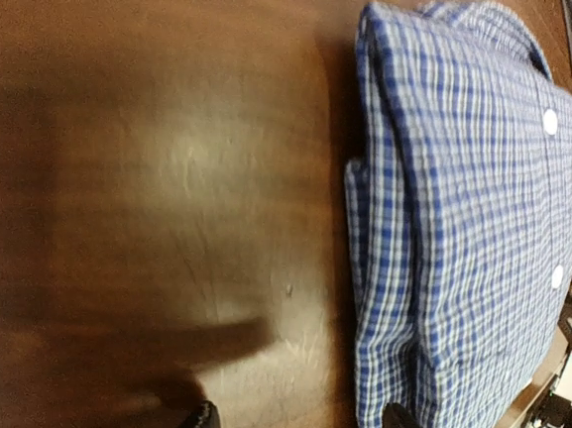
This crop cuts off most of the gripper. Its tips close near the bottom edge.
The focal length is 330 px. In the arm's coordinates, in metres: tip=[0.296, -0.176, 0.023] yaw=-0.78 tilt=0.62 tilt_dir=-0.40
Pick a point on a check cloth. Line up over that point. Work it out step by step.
Check cloth: pixel (463, 192)
Where the gripper would land: (269, 390)
Gap right in the image ~ 0.055 m
Gap up in the image ~ 0.068 m
Image right, in the arm's axes = (cos(yaw), sin(yaw)) = (cos(-0.78), sin(-0.78)) = (0.711, -0.703)
Image up, in the arm's axes = (-sin(yaw), cos(yaw)) = (0.703, 0.711)
Move = gap right * image right + gap up * image up = 0.055 * (0.711, -0.703) + 0.068 * (0.703, 0.711) = (0.087, 0.010) m
New position = tip + move = (0.296, -0.176) + (0.087, 0.010) = (0.383, -0.166) m
Distance to move = sqrt(0.087**2 + 0.010**2) = 0.088 m
Lined up already (within 0.02 m)? 0.088 >= 0.02, so no
